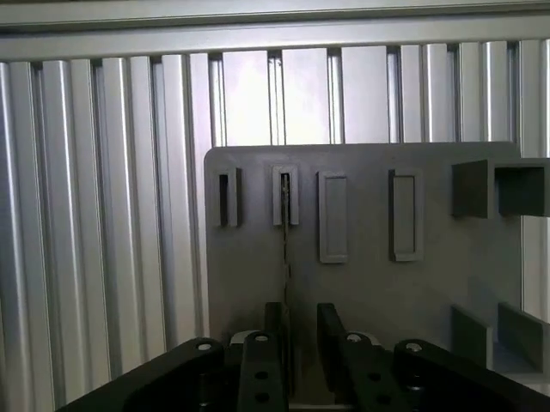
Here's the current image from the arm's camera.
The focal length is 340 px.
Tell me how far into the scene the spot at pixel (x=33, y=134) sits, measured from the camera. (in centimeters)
About 22.5 cm

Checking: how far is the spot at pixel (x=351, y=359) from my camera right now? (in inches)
About 3.7 in

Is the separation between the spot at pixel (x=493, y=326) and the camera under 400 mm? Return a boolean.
True

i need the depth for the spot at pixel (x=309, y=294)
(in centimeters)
About 22.2 cm

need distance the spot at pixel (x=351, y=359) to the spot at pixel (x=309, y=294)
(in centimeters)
About 13.0 cm

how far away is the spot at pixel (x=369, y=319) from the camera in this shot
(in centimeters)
About 22.2 cm

